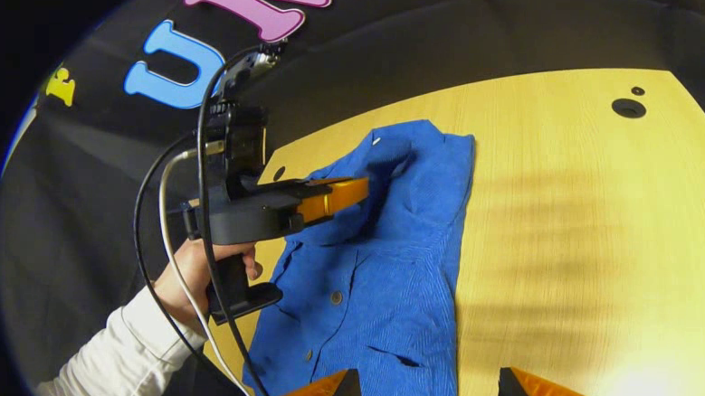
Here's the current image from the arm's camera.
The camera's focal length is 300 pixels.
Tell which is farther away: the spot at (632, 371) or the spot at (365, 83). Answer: the spot at (365, 83)
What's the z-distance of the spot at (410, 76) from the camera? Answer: approx. 56.0 cm
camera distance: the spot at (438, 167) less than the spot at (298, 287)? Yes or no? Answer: yes
